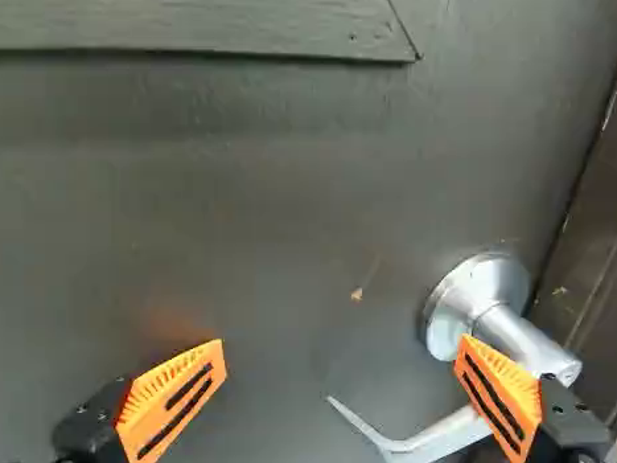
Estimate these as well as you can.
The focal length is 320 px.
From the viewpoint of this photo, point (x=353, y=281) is 6.6 in away.
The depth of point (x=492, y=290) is 7.5 in.
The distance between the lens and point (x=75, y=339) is 5.3 in.
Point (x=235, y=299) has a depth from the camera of 5.9 in.
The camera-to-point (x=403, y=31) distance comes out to 5.4 in.
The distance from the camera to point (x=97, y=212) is 5.0 in.
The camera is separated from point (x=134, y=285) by 5.4 in.
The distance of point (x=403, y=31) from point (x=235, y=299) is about 5.3 in.
